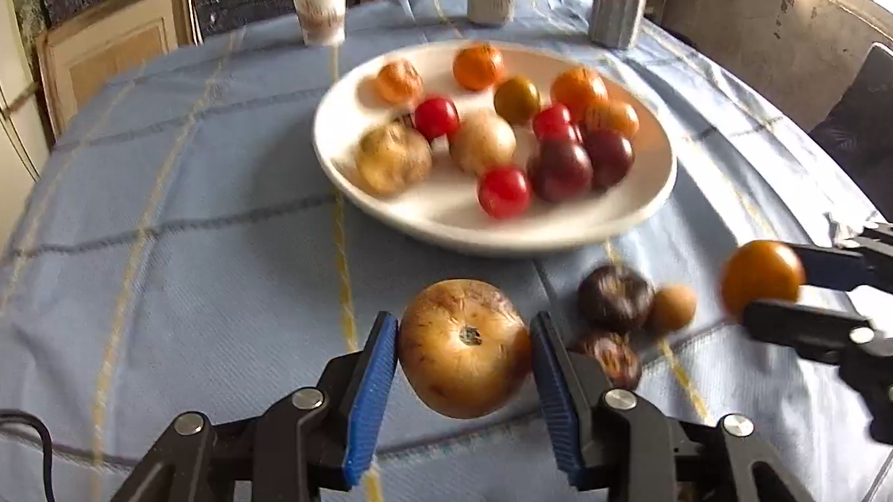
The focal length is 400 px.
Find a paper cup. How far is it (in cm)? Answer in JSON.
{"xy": [318, 9], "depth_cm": 41.2}
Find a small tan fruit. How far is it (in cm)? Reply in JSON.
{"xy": [672, 310], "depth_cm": 18.2}
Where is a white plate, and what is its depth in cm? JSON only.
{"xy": [599, 237], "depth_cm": 19.4}
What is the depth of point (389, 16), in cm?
52.2
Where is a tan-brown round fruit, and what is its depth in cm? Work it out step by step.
Position in the image: (464, 348)
Opposite edges: (429, 285), (499, 409)
Apparent span = √((499 − 429)² + (409 − 285)²) = 142 px
True span ≈ 4.3 cm
Depth = focal length × true span / apparent span = 400 × 4.3 / 142 = 12.1 cm
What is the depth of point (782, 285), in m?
0.113
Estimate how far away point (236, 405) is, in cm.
15.8
